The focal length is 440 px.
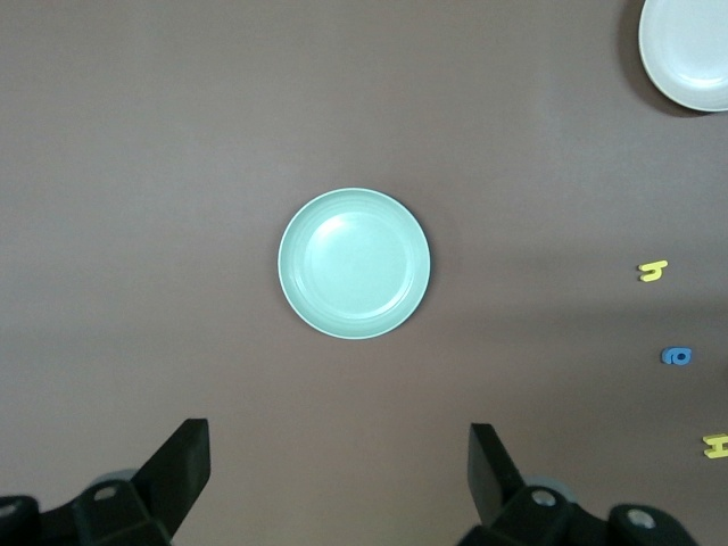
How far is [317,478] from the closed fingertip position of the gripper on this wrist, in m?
0.546

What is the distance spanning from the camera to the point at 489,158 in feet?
1.896

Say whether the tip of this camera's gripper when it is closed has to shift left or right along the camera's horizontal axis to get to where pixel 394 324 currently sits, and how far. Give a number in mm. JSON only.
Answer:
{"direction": "right", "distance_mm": 46}

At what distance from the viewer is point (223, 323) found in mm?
625

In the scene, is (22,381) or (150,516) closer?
(150,516)

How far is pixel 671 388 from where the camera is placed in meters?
0.612

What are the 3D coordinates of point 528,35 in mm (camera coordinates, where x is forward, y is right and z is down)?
(555, 204, -308)

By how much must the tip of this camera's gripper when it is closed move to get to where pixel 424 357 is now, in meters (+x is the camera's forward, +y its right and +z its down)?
(0.455, 0.091, 0.050)

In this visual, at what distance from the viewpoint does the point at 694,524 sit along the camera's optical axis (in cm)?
63.8

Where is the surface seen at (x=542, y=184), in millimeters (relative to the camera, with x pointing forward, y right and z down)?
(580, 230, -123)

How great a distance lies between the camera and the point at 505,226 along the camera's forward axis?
0.590 m

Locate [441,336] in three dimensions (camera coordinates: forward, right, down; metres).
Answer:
(0.614, 0.104, 0.081)

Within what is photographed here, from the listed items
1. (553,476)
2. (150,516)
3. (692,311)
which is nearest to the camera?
(150,516)

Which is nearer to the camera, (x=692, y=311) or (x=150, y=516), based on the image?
(x=150, y=516)

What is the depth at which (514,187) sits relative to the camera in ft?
1.909

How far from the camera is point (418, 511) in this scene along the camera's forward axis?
65.4 centimetres

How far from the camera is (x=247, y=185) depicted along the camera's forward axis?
59.6 cm

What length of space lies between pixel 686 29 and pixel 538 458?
59.4 cm

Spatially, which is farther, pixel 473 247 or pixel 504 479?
pixel 473 247

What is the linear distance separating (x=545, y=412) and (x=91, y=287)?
2.203ft

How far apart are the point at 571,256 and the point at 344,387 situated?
1.188 ft

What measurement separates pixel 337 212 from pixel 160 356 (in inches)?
13.06

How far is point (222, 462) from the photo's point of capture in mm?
656

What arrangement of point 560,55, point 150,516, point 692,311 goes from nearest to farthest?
point 150,516 → point 560,55 → point 692,311

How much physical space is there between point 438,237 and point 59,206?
0.528 meters

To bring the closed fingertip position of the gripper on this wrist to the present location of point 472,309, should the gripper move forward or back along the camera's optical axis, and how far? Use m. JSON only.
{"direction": "forward", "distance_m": 0.443}

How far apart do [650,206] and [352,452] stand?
533mm
